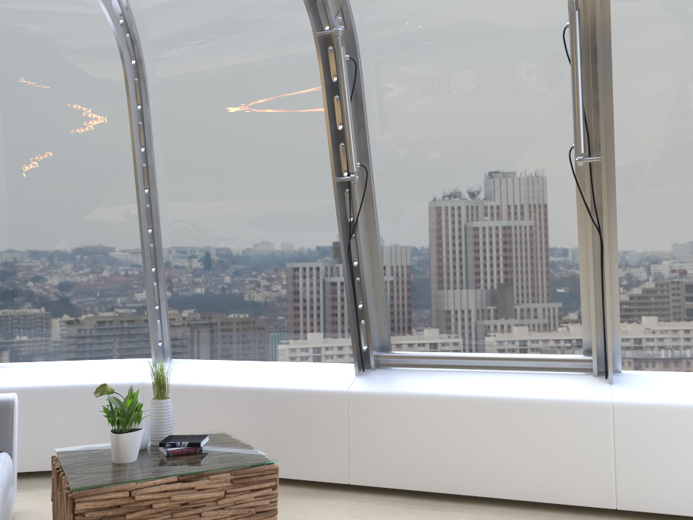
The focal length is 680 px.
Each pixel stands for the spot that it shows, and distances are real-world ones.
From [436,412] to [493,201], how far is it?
1.33 metres

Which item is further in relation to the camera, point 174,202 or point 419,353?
point 174,202

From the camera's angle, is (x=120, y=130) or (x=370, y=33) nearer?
(x=370, y=33)

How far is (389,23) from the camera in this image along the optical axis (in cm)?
409

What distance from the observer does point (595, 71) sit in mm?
3794

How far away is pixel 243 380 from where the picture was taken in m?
4.59

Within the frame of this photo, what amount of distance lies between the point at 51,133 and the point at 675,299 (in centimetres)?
424

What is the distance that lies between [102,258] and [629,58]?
380cm

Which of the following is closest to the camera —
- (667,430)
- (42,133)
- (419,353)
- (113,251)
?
(667,430)

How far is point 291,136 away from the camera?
452 centimetres

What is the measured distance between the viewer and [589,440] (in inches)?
148

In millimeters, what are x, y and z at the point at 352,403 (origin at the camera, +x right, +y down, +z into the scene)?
(38, 898, 4238)

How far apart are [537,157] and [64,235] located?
11.1 ft

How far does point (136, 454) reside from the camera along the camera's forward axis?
3383mm

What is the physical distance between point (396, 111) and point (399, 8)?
2.02 ft

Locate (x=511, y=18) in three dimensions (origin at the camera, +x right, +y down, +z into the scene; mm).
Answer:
(946, -1386, 3883)

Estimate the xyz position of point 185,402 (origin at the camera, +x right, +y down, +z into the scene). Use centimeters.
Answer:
(-111, 98, 465)

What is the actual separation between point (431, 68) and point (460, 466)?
2386 millimetres

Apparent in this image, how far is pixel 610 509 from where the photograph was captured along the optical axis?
386 centimetres

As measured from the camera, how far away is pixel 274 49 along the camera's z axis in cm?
438

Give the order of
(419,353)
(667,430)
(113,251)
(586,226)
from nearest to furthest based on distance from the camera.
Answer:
(667,430) → (586,226) → (419,353) → (113,251)

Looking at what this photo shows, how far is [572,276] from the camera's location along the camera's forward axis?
13.6 feet

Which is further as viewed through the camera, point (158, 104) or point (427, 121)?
point (158, 104)
